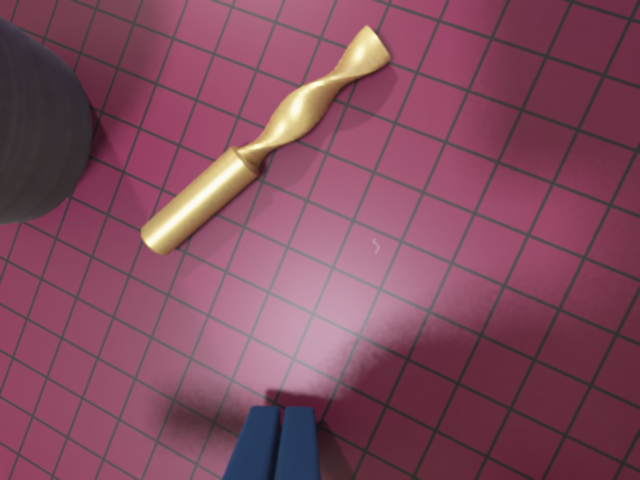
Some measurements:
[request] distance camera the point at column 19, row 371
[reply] 13.6 centimetres.
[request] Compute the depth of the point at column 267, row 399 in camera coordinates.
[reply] 12.0 centimetres.
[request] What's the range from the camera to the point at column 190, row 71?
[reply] 12.2 centimetres.
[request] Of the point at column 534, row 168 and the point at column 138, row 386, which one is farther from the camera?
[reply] The point at column 138, row 386.
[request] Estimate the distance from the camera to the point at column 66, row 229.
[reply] 13.1 centimetres.
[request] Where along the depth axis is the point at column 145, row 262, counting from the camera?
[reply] 12.6 centimetres.
